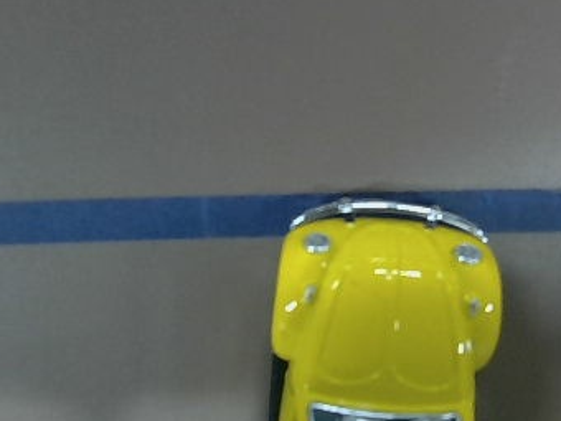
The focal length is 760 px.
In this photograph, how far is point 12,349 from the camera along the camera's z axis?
180mm

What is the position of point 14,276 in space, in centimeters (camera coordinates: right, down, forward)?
(-6.2, 1.5, 17.8)

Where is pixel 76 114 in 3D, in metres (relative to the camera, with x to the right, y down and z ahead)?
(-0.046, -0.021, 0.173)

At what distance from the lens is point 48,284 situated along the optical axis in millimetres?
178

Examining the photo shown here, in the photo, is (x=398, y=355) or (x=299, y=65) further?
(x=299, y=65)

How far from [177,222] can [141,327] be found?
0.03 metres

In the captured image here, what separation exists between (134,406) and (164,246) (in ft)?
0.13

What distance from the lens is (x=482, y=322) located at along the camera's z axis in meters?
0.15

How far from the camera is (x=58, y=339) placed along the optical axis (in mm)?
180

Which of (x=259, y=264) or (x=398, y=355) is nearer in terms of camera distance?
(x=398, y=355)

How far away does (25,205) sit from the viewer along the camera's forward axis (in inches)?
6.91

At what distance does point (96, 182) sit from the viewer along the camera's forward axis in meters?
0.17

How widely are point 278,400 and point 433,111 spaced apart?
0.08m

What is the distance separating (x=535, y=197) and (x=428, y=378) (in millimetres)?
54

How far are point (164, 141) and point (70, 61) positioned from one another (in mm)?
27

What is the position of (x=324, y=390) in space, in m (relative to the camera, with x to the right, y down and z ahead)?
(0.008, 0.035, 0.146)

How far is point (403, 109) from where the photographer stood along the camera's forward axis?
17.1 centimetres

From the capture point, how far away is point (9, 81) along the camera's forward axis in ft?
0.56

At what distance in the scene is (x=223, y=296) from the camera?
178mm

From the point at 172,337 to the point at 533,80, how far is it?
3.99 inches
